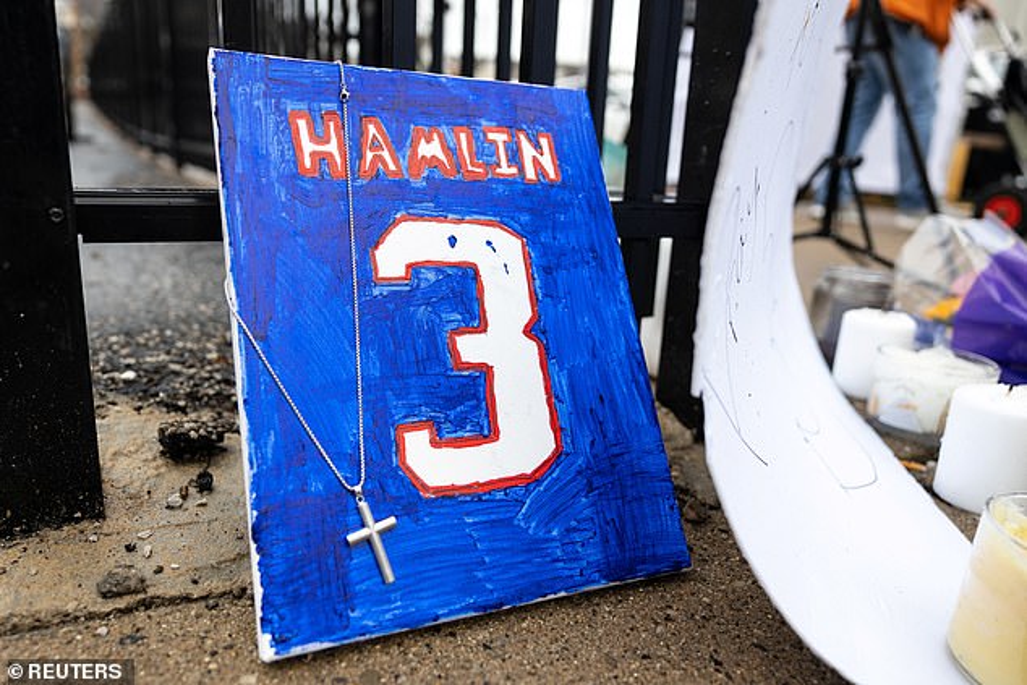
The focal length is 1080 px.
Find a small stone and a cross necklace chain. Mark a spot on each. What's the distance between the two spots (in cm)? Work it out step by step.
Small stone: at (190, 439), depth: about 86.7 cm
Cross necklace chain: at (357, 489), depth: about 66.6 cm
Offset across the image: about 16.4 cm
Depth offset = 86.7 - 66.6 = 20.1 cm
Total distance = sqrt(offset across the image^2 + depth offset^2) = sqrt(16.4^2 + 20.1^2) = 25.9 cm
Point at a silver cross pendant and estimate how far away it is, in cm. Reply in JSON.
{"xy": [373, 538], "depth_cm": 65.8}
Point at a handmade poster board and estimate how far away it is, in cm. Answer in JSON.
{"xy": [434, 352], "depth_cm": 71.7}
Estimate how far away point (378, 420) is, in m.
0.689
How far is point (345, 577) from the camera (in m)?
0.650
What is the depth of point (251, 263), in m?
0.673
